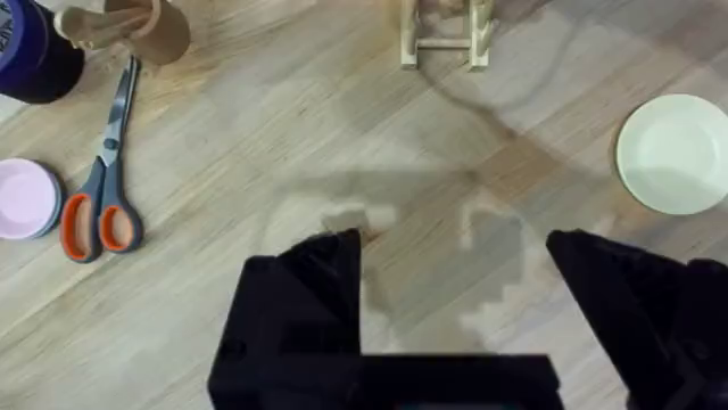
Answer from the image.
Prompt: Please compute the straight-line distance between the surface at (89, 286) and the surface at (427, 92).
Response: 39 cm

Prompt: What is the distance between the camera and the surface at (331, 120)?
Response: 41 cm

Prompt: What's the distance to the surface at (444, 288) from the camera position?
Response: 40 cm

Prompt: Give me the depth of the surface at (527, 90).
Response: 41 cm

Prompt: How far away does the surface at (89, 286) sit from the point where this was shot?
Response: 42 cm

Prompt: distance camera the surface at (370, 268)
Response: 41 cm

Prompt: what is distance of the surface at (427, 92) to the camera
Response: 41 cm

